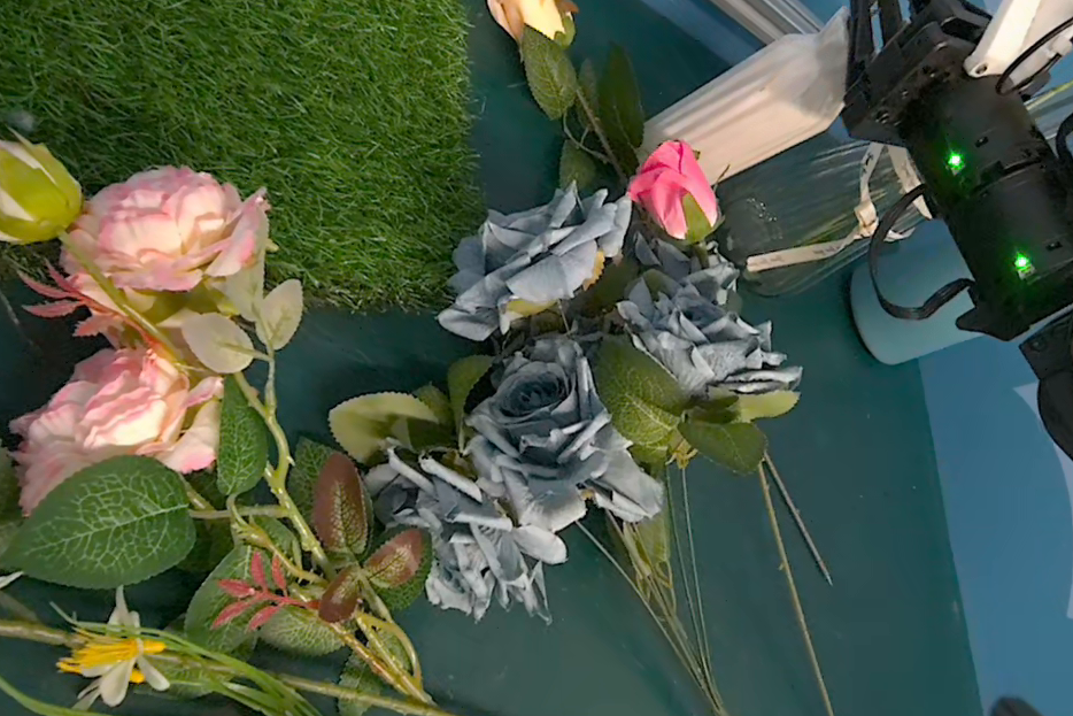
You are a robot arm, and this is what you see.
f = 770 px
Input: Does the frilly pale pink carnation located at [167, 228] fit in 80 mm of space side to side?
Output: yes
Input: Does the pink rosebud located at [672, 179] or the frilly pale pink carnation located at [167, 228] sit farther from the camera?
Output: the pink rosebud
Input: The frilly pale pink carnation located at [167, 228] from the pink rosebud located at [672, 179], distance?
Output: 25.5 cm
